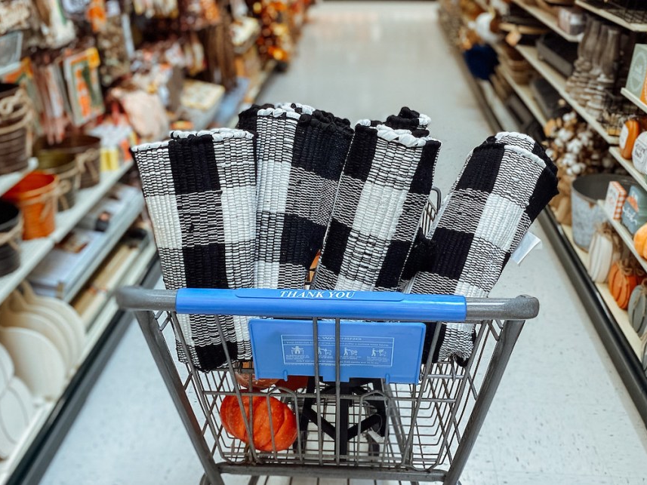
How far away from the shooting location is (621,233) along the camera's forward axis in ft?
7.81

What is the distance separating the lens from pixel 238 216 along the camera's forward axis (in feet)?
3.33

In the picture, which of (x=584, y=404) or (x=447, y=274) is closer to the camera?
(x=447, y=274)

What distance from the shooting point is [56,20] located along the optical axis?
2.32 m

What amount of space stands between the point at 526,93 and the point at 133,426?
3392 millimetres

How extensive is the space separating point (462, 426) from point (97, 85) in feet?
7.05

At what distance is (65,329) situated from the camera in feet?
7.12

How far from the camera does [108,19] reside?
2935mm

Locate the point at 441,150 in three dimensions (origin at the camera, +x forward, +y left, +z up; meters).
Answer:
(1.02, -0.20, 0.16)

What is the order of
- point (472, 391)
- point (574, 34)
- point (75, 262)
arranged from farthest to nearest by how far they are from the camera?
point (574, 34) → point (75, 262) → point (472, 391)

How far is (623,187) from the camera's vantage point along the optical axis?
248cm

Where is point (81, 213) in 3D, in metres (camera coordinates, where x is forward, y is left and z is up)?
(2.45, 0.97, 0.12)

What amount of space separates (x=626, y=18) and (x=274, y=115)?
2146 mm

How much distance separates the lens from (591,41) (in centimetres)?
296

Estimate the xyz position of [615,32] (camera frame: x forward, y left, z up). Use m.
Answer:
(2.72, -1.33, 0.96)

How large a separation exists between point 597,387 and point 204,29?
353cm

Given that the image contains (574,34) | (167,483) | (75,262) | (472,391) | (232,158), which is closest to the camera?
(232,158)

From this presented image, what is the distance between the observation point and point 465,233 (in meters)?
1.04

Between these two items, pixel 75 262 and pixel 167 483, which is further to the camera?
pixel 75 262

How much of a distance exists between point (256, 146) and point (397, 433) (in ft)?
2.43

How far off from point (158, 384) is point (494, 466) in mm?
1228

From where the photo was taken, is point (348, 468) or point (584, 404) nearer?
point (348, 468)

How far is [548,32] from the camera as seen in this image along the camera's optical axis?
4.12 metres
